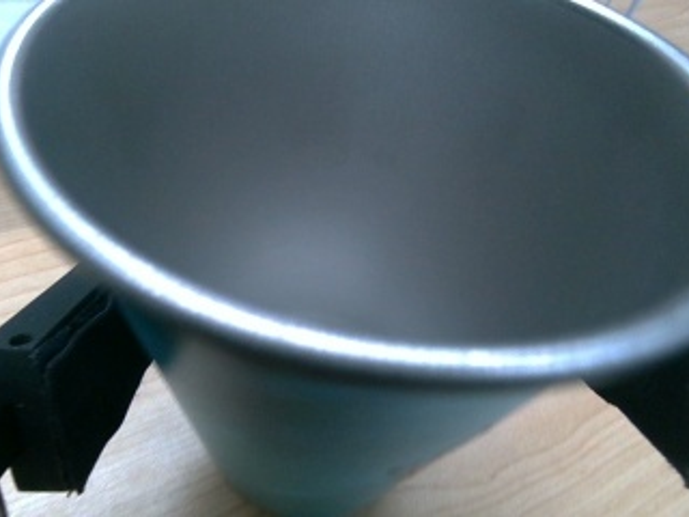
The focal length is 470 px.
Is the spot at (78, 352) less than 10 cm from the camera?
A: Yes
B: No
A
Depth of the spot at (1, 427) from the viewer?
A: 6.0 cm
B: 11.2 cm
A
Tell me how far into the scene the spot at (108, 322) sits, measured from the camera.
A: 7.2 cm
B: 0.8 cm
C: 1.7 cm
D: 3.5 cm
A
Tell me: the spot at (24, 278) or the spot at (76, 470), which is nearer the camera?
A: the spot at (76, 470)
B: the spot at (24, 278)
A
Please tell me the depth of the spot at (76, 291) as seen from the camera.
A: 20.1 cm
B: 7.1 cm
C: 33.7 cm
D: 12.0 cm
B
Taking depth into account, what's the distance between the spot at (1, 427) and the spot at (108, 322)?
2.0 cm
